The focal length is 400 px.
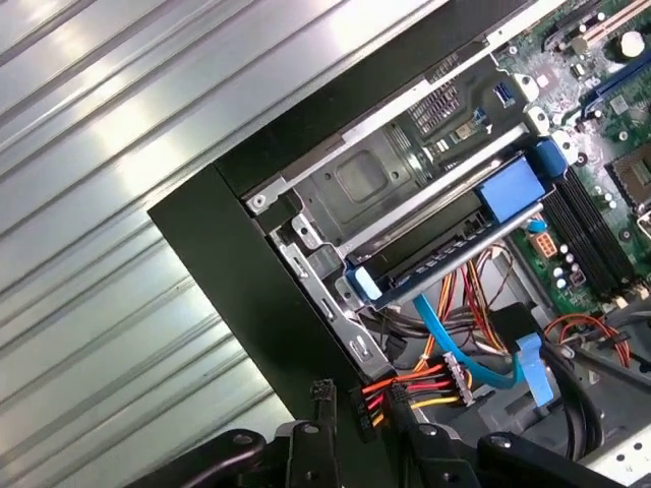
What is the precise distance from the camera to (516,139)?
0.192 metres

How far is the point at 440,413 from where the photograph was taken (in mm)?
348

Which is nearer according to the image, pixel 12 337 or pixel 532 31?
pixel 532 31

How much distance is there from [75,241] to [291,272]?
256 mm

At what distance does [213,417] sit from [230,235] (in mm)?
244

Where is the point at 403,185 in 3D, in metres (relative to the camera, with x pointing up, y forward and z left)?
(0.053, 0.336, -0.065)

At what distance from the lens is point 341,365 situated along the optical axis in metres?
0.176

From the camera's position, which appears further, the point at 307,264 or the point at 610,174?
the point at 610,174

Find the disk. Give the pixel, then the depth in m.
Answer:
[439, 266], 0.199 m

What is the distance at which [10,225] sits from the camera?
33.7cm

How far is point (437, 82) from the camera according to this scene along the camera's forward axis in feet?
0.573

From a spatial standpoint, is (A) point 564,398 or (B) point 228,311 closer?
(B) point 228,311

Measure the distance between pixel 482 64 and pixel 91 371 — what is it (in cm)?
37.4

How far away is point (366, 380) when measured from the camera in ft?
0.588

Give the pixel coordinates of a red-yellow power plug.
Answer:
(412, 384)

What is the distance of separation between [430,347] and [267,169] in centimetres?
16.4

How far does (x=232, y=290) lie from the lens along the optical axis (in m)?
0.173

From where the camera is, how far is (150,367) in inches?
13.71

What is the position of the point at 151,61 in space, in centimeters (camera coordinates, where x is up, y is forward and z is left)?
(15.6, 33.1, 14.5)
